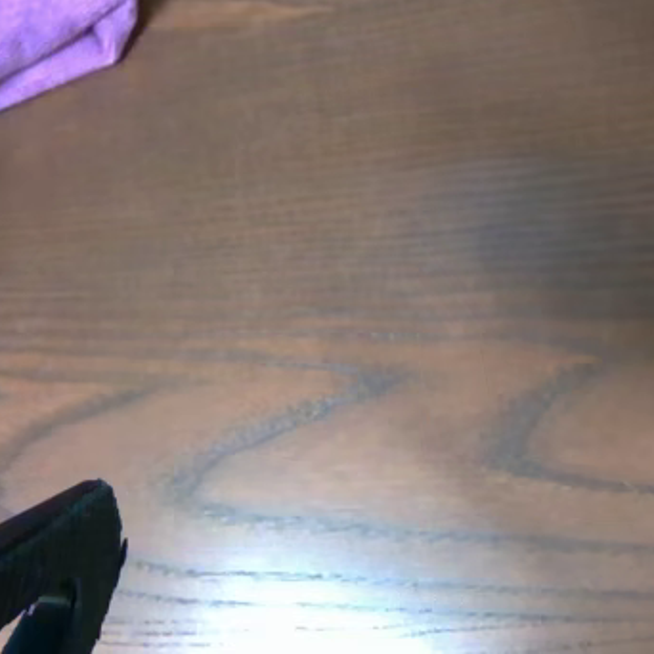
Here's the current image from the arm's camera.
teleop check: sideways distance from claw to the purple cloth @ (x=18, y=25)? 19.8 centimetres to the left
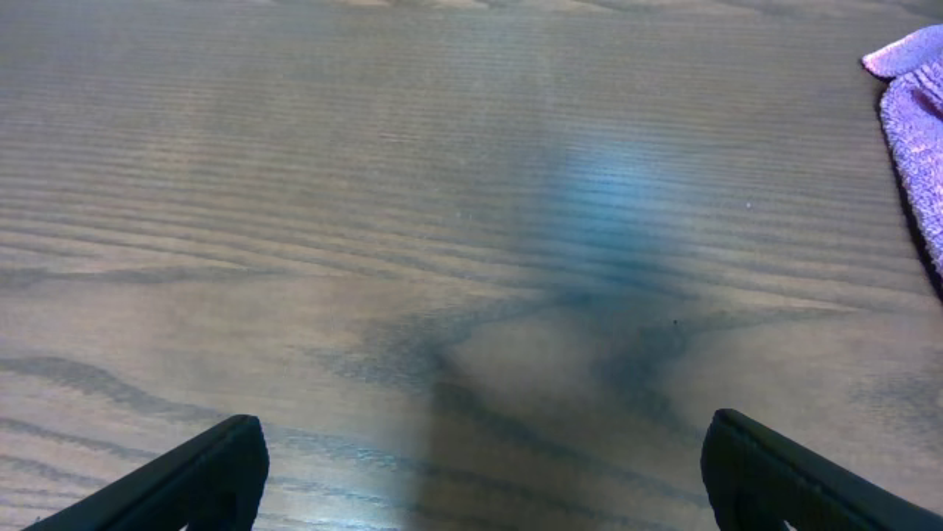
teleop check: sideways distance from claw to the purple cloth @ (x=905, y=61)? 22.8 centimetres to the right
